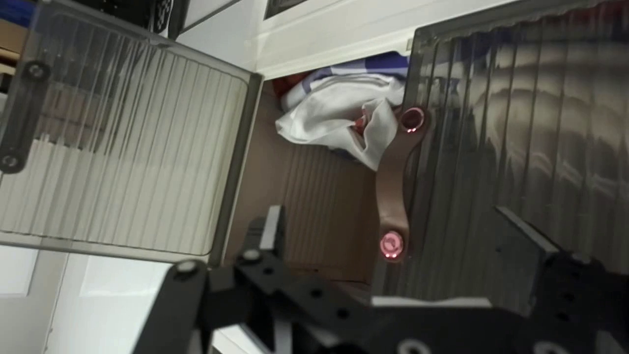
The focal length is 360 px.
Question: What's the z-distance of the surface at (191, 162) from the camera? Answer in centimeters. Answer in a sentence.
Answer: The camera sees the surface at (191, 162) at a depth of 36.5cm.

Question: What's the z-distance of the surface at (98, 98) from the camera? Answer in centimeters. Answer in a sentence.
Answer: The camera sees the surface at (98, 98) at a depth of 32.0cm.

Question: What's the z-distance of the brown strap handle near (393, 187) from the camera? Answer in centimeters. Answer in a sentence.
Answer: The camera sees the brown strap handle near (393, 187) at a depth of 21.9cm.

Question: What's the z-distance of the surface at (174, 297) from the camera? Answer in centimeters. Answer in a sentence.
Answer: The camera sees the surface at (174, 297) at a depth of 9.5cm.

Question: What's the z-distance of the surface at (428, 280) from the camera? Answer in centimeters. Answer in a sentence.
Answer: The camera sees the surface at (428, 280) at a depth of 20.9cm.

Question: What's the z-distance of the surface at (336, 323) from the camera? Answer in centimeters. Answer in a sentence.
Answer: The camera sees the surface at (336, 323) at a depth of 8.2cm.

